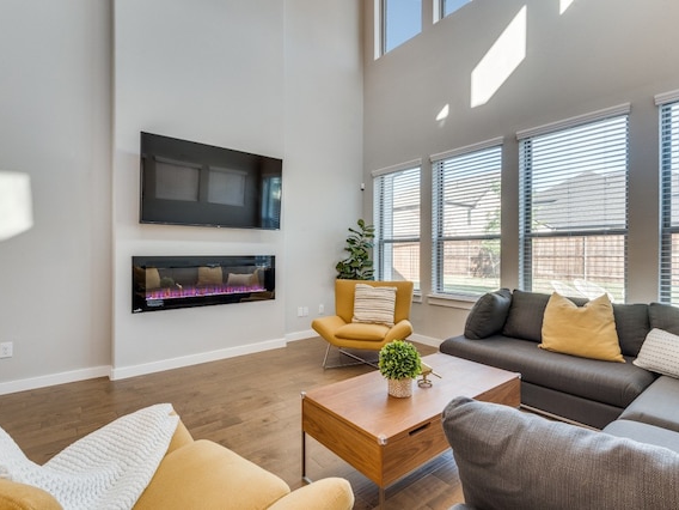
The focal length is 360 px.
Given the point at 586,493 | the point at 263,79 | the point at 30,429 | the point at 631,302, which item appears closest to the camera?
the point at 586,493

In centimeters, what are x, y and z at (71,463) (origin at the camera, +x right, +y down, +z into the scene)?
(-86, 67, 114)

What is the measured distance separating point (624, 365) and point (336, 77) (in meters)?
4.82

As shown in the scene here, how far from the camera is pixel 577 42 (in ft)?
10.9

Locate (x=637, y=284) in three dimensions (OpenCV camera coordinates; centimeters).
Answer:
(246, 24, 297)

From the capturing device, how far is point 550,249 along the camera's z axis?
3519 mm

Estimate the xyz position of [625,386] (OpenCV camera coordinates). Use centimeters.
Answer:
(171, 78, 216)

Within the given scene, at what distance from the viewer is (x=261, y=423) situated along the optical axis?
2541 millimetres

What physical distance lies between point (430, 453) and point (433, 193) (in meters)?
3.40

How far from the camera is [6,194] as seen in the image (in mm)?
3017

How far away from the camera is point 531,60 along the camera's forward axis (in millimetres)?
3625

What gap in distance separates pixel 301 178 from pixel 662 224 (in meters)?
3.79

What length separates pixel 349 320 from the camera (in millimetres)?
4126

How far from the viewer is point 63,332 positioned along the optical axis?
3310mm

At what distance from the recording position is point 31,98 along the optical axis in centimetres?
315

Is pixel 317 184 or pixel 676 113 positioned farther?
pixel 317 184

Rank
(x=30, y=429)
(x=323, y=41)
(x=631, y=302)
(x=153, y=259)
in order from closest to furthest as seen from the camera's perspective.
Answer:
(x=30, y=429), (x=631, y=302), (x=153, y=259), (x=323, y=41)

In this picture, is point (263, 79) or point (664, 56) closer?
point (664, 56)

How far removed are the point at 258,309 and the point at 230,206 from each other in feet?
4.19

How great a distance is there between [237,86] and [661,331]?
450 cm

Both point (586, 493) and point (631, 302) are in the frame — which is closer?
point (586, 493)

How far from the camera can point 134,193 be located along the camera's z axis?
11.5 feet

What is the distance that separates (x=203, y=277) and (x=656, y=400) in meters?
3.78
